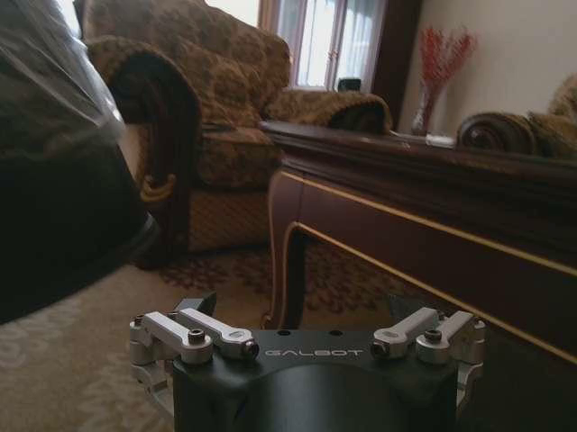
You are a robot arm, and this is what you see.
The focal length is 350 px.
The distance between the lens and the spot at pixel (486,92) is 7.6 ft.
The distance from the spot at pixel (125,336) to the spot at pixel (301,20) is 10.3 ft.
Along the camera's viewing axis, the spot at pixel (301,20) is 10.3 ft out.
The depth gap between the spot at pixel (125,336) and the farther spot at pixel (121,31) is 1.8 ft.
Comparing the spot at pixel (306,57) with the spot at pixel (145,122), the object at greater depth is the spot at pixel (306,57).
